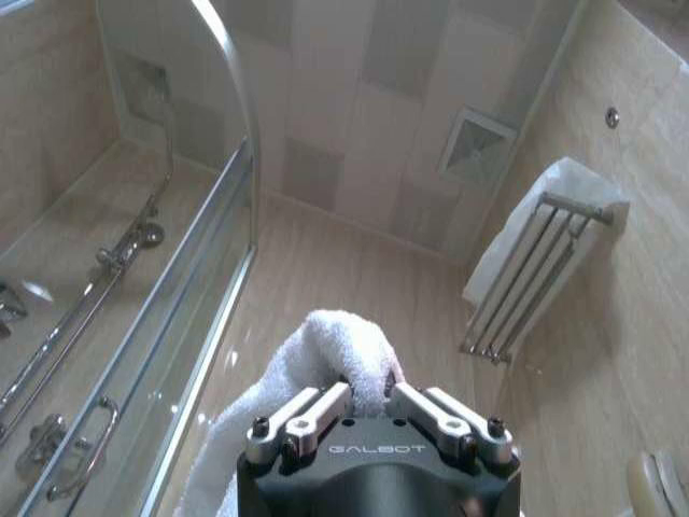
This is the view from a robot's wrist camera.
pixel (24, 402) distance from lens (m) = 1.09
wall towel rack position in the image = (538, 268)
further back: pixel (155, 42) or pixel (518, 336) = pixel (155, 42)
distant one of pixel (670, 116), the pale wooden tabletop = not in the image
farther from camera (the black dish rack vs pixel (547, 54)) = black dish rack not visible
